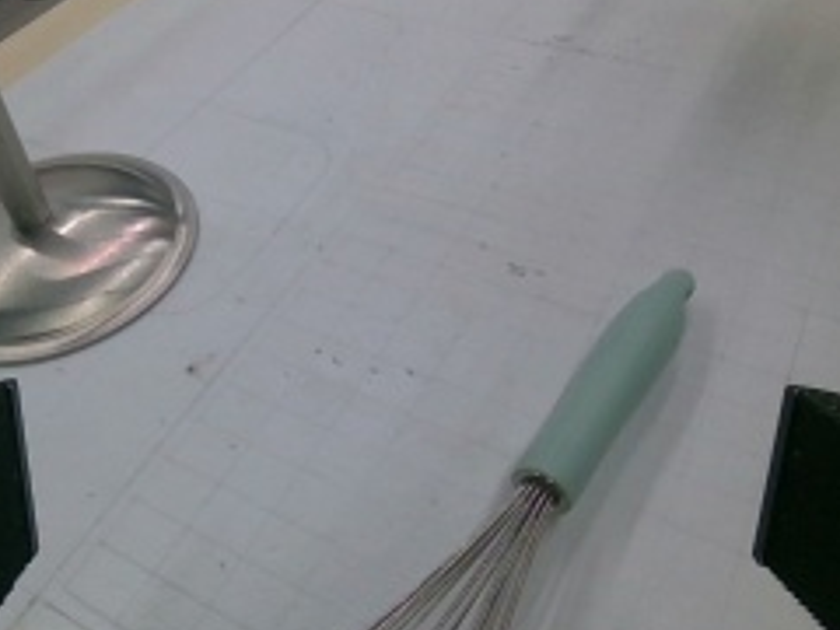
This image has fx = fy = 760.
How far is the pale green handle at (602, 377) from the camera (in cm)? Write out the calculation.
Physical size ≈ 2.3 cm
Edge pixels: (583, 365), (639, 401)
Apparent size = sqrt((639 - 583)^2 + (401 - 365)^2) = 67 px
Distance from the camera = focal length * physical size / apparent size = 760 * 2.3 / 67 = 26.1 cm
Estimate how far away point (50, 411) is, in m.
0.306
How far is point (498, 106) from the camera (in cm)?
41.4
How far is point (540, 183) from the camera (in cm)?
37.0
